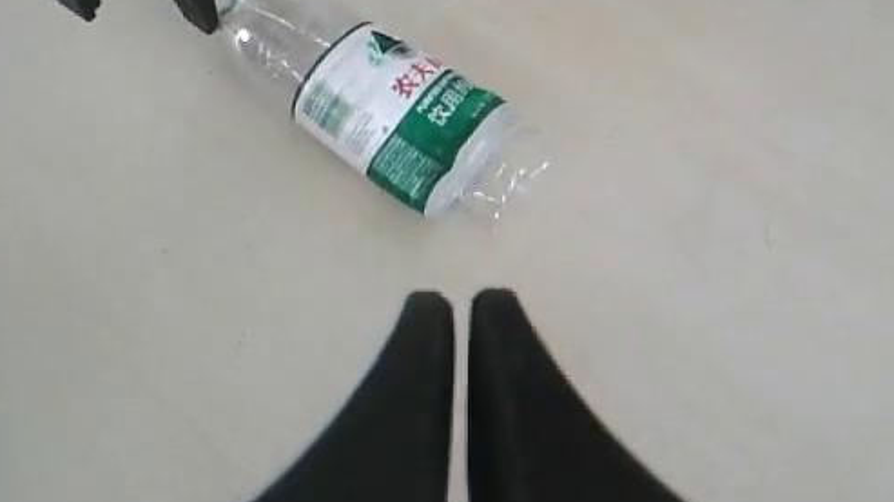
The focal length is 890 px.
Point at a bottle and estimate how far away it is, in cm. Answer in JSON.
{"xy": [434, 138], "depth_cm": 43.4}
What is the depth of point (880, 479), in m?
0.399
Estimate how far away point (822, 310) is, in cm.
44.3
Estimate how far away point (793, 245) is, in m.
0.464
